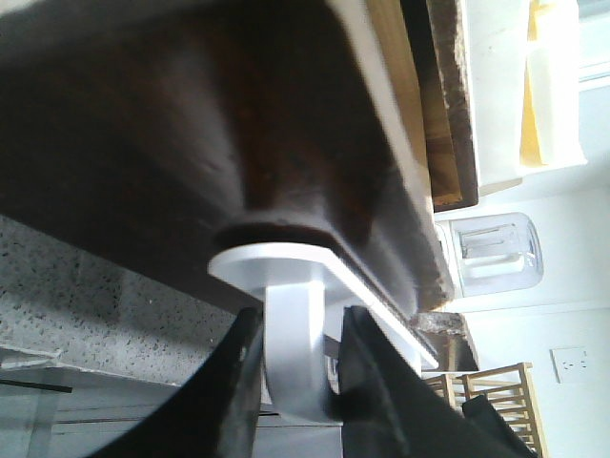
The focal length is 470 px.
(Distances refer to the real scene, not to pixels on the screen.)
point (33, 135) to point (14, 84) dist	0.012 meters.
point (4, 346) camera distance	0.203 meters.
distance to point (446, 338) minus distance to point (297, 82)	0.135 meters.
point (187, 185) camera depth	0.085 meters.
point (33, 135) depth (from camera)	0.075 meters.
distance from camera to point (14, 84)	0.065 meters.
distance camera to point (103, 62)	0.061 meters.
